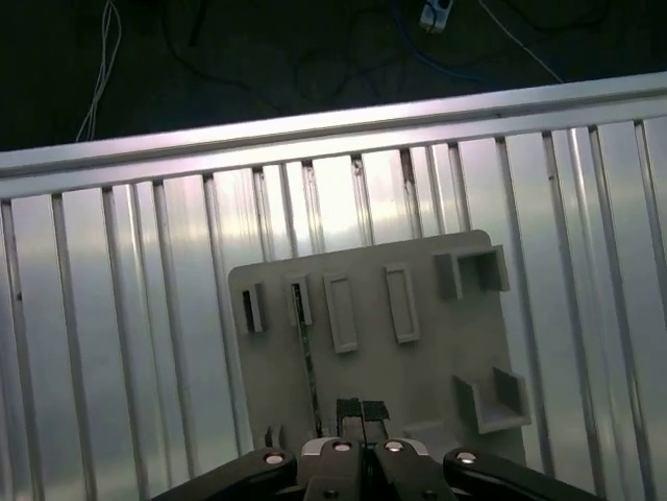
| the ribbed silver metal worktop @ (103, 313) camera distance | 12.6 in. |
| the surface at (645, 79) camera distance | 13.4 in. |
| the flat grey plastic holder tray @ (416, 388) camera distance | 12.5 in. |
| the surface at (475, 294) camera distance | 12.7 in. |
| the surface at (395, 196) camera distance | 13.0 in. |
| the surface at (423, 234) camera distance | 13.0 in. |
